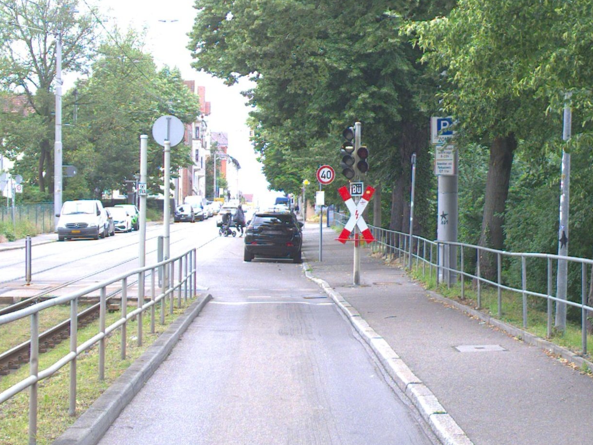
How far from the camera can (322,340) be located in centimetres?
2104

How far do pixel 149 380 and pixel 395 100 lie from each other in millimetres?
27601

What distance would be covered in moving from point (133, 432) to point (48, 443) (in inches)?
63.3

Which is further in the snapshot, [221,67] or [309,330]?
[221,67]

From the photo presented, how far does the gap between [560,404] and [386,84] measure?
29843 millimetres

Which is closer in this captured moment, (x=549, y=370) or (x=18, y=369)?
(x=549, y=370)

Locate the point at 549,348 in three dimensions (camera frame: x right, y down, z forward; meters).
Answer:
(2.76, 1.37, 18.00)

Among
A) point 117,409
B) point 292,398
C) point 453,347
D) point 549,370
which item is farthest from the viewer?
point 453,347

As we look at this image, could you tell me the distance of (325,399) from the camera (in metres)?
14.2

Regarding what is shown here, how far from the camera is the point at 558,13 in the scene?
14185mm

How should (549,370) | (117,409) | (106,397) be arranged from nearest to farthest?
(117,409)
(106,397)
(549,370)

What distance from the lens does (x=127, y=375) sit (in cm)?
1503

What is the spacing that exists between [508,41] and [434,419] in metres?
3.28

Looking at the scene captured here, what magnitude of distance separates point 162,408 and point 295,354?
529cm

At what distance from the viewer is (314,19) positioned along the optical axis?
1130 inches

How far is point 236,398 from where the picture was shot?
14.3 metres

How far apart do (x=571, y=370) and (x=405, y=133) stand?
100ft

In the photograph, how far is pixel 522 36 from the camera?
14.0 meters

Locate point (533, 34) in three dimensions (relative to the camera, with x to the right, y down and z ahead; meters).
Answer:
(1.99, -1.56, 13.83)

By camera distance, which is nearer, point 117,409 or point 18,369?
point 117,409

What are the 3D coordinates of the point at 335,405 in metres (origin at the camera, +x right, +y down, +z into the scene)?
(0.33, 1.52, 13.79)

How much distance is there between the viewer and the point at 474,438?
1129 cm

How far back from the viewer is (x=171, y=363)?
16.9 metres
